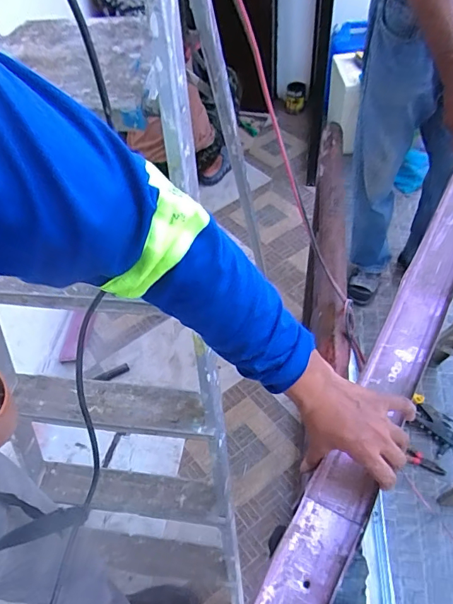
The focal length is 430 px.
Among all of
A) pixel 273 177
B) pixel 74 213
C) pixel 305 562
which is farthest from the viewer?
pixel 273 177

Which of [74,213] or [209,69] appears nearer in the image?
[74,213]

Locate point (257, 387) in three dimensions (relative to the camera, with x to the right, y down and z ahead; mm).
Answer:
(108, 308, 1502)

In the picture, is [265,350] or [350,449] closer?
[265,350]

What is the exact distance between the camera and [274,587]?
427 mm

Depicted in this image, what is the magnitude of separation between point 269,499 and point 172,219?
3.729 ft

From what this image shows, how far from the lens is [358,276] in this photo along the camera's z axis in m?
1.80

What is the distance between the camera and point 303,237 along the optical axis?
203.3 cm

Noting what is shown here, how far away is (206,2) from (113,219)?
17.61 inches

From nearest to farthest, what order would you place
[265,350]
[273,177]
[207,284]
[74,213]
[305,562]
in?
[74,213] → [207,284] → [265,350] → [305,562] → [273,177]

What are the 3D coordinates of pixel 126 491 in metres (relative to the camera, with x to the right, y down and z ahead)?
(-0.206, 0.390, 0.840)

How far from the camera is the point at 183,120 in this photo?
49.1 centimetres

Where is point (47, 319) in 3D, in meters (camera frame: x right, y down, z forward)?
(-0.717, 0.079, 1.724)

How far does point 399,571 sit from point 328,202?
980 mm

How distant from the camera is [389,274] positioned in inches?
73.18

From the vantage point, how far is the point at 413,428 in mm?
1347

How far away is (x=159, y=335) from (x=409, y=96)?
1.12 m

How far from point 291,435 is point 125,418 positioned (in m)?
0.81

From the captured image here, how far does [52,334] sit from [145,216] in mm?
1592

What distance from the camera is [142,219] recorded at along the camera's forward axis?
300 millimetres

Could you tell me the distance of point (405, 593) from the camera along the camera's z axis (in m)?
1.04

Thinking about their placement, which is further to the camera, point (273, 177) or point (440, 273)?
point (273, 177)

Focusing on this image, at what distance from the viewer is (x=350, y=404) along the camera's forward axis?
1.485ft
